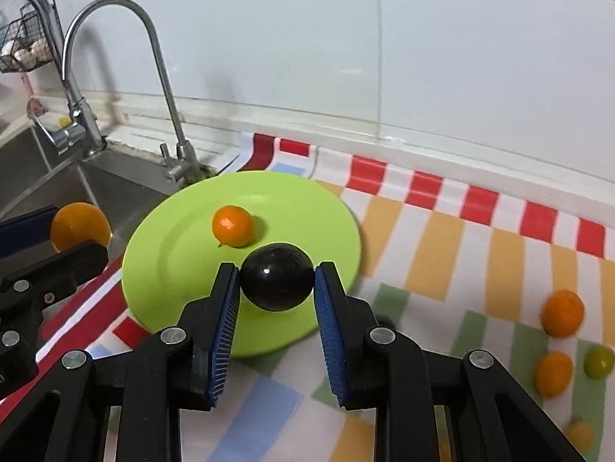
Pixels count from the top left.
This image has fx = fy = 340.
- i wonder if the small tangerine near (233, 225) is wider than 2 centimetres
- yep
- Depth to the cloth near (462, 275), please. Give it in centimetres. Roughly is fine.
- 26 centimetres
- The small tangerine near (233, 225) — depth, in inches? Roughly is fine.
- 12 inches
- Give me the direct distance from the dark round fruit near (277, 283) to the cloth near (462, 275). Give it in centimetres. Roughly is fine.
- 22 centimetres
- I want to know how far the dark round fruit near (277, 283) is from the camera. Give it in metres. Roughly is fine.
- 0.12 metres
